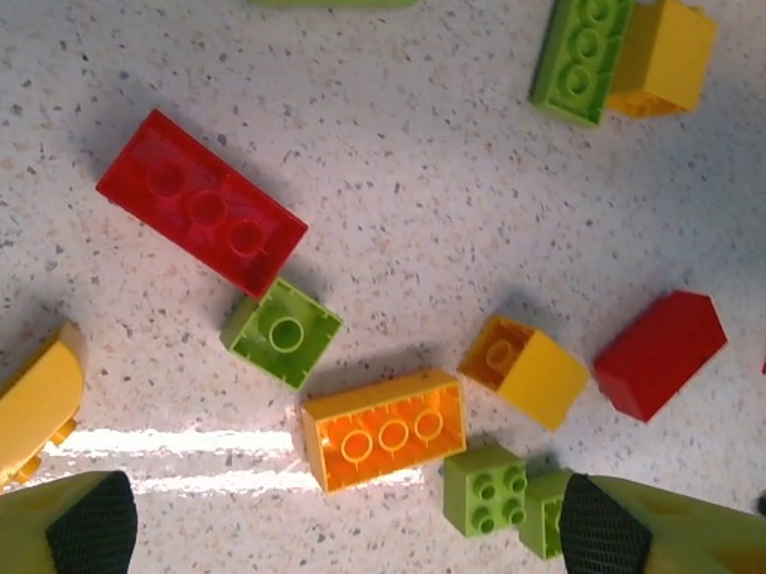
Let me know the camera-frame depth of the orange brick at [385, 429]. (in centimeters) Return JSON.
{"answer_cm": 23.9}
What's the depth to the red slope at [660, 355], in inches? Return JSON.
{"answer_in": 11.0}
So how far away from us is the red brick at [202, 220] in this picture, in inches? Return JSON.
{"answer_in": 7.6}
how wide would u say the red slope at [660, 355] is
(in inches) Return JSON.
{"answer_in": 1.5}
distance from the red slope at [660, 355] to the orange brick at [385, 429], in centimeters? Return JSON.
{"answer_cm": 14.4}
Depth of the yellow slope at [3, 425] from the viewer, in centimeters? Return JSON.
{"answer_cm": 17.2}
